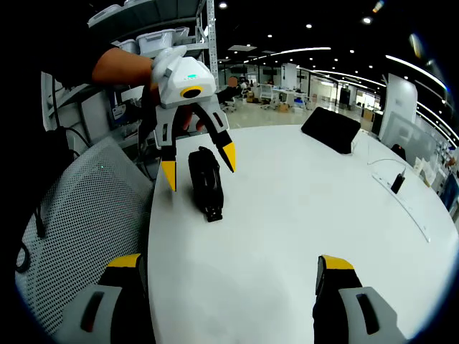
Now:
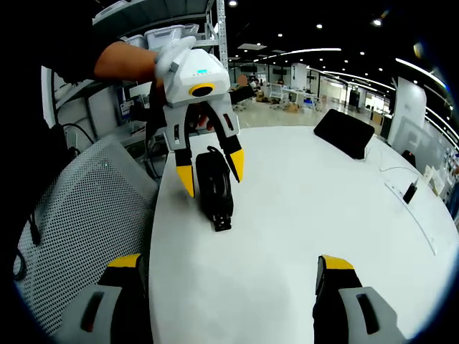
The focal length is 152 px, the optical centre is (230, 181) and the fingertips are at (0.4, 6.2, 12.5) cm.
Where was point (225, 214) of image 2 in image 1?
[217, 206]
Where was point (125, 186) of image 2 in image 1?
[123, 185]
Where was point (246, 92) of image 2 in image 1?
[232, 91]
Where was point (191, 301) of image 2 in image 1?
[188, 298]
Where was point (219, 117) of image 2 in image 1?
[209, 115]
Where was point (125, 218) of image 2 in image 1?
[123, 216]
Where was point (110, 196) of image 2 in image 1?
[109, 195]
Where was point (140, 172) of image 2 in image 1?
[136, 172]
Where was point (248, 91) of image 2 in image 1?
[235, 91]
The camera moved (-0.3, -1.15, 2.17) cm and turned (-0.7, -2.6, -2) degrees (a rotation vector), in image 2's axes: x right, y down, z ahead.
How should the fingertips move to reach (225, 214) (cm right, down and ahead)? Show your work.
Same point in image 1: (217, 206)
Lens distortion: small
Without the rotation = (217, 206) rotated by (0.7, 2.6, 2) degrees = (223, 204)
Shift in y = 204 − 214 = -10 px
Pixels from centre = 204 − 181 = 23 px
Depth = (focal length × move down − pixels from centre × move ahead) ÷ shift = (152 × (-1.15) − 23 × 2.17) ÷ (-10) = (-174.8 − 49.91) ÷ (-10) = -224.71 ÷ (-10) = 22.5 cm
Right of the camera = (x − centre x) × depth ÷ focal length = (225 − 230) × 22.5 ÷ 152 = -0.7 cm
Down from the camera = (y − centre y) × depth ÷ focal length = (214 − 181) × 22.5 ÷ 152 = 4.9 cm
From the fingertips = (right, down, depth) − fingertips = (-0.7, 4.9, 22.5) − (0.4, 6.2, 12.5) = (-1.1, -1.3, 10.0) cm
Would closing now pinch that exact spot? no
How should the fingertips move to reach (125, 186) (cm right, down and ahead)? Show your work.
Same point in image 1: (123, 185)
Lens distortion: too large to triangulate
Depth by eye ≈ 22.8 cm
Right of the camera ≈ -19.0 cm
Down from the camera ≈ 0.8 cm
From the fingertips = (right, down, depth) − fingertips = (-19.0, 0.8, 22.8) − (0.4, 6.2, 12.5) = (-19.4, -5.4, 10.3) cm
Would closing now pinch that exact spot? no
